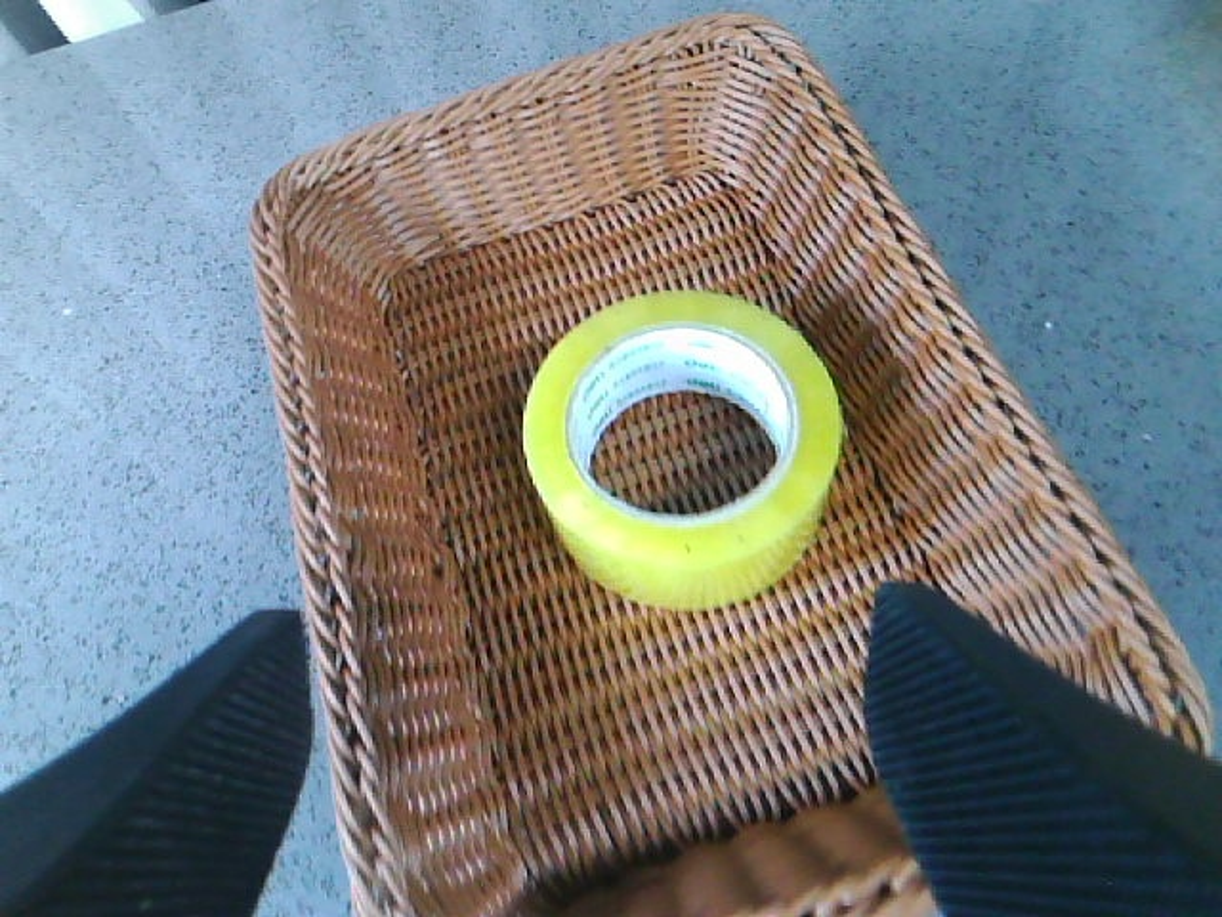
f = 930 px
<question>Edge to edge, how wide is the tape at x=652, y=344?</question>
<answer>4.3 inches</answer>
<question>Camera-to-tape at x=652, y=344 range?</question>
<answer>14.0 inches</answer>
